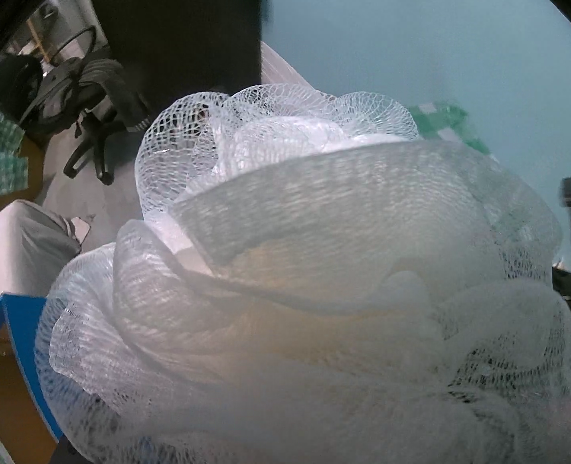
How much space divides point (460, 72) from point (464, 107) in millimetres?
60

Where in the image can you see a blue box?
(15, 336)

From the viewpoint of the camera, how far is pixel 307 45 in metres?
0.54

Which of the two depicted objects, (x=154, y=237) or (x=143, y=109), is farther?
(x=143, y=109)

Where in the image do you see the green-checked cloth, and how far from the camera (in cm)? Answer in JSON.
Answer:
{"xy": [449, 125], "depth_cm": 27.9}

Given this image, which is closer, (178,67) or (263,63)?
(178,67)

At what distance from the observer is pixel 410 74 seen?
0.34 metres

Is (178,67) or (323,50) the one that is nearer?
(323,50)

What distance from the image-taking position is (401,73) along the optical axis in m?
0.35

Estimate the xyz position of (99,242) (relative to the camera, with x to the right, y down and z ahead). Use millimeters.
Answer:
(-876, 34, 906)

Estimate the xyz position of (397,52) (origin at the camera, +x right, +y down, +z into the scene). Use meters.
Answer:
(0.199, -0.336, 0.325)

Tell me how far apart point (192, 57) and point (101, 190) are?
31.00 inches

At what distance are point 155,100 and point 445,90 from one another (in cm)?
91.0

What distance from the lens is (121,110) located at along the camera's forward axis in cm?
78.6

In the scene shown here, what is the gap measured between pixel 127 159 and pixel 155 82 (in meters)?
0.53

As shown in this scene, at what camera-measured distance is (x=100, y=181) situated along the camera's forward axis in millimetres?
986

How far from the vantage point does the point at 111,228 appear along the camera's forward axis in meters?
0.93

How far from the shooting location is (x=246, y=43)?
2.295ft

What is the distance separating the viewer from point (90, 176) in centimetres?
99.0

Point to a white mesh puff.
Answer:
(318, 296)
